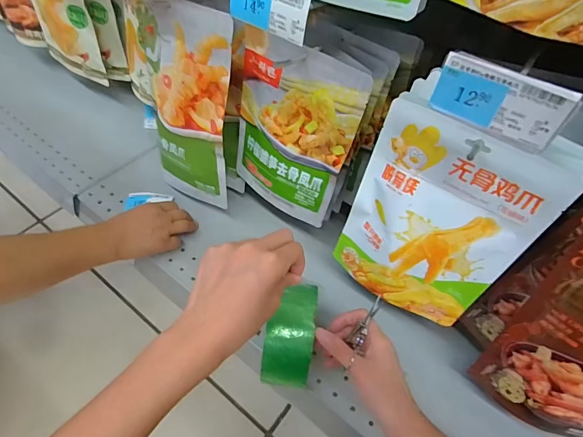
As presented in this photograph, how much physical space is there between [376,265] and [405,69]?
0.23 meters

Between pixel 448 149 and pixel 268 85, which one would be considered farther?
pixel 268 85

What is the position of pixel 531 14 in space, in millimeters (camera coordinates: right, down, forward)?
(178, -152, 295)

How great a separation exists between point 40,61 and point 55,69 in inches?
2.18

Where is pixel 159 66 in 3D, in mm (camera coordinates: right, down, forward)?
(-185, -213, 518)

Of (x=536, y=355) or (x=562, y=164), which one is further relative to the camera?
(x=536, y=355)

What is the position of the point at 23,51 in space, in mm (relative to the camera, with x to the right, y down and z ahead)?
(-664, -414, 895)

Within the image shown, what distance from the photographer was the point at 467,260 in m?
0.41

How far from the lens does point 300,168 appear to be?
506mm

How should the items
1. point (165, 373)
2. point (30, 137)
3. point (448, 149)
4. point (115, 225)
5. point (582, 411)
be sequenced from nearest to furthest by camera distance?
point (165, 373)
point (448, 149)
point (582, 411)
point (115, 225)
point (30, 137)

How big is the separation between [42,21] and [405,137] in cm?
77.2

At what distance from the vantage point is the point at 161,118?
1.873 ft

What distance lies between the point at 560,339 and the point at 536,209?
13.1cm

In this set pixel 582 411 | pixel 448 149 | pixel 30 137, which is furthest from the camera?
pixel 30 137

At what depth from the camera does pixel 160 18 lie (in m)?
0.48

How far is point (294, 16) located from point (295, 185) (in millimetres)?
250

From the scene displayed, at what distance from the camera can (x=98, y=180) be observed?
66.5 cm

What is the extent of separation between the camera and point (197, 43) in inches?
17.91

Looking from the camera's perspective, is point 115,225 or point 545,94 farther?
point 115,225

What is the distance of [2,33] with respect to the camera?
3.052 ft

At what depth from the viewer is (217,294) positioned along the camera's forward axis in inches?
10.96

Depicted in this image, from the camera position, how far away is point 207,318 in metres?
0.27

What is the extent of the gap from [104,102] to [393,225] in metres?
0.69
